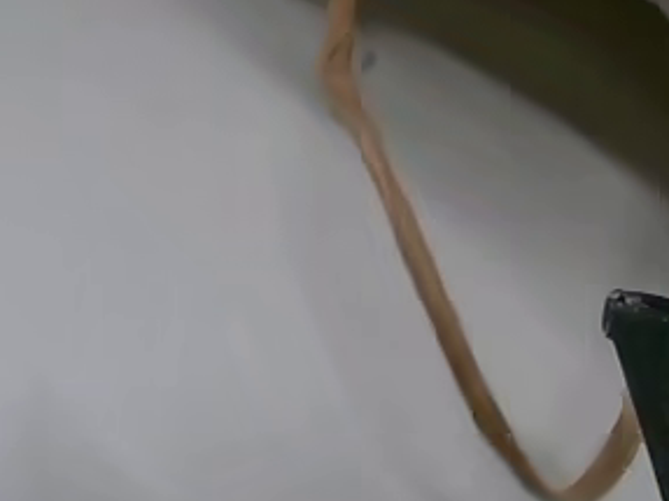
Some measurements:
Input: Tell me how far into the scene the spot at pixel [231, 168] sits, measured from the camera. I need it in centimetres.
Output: The depth is 18.0 centimetres.
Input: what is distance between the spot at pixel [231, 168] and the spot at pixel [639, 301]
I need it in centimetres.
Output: I'd say 9.6 centimetres.
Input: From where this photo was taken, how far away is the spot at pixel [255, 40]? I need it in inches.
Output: 7.7 inches, roughly.
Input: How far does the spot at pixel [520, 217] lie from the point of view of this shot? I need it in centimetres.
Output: Roughly 18.4 centimetres.
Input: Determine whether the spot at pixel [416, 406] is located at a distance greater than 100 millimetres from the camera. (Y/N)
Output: Y
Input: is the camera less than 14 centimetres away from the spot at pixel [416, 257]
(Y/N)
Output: N
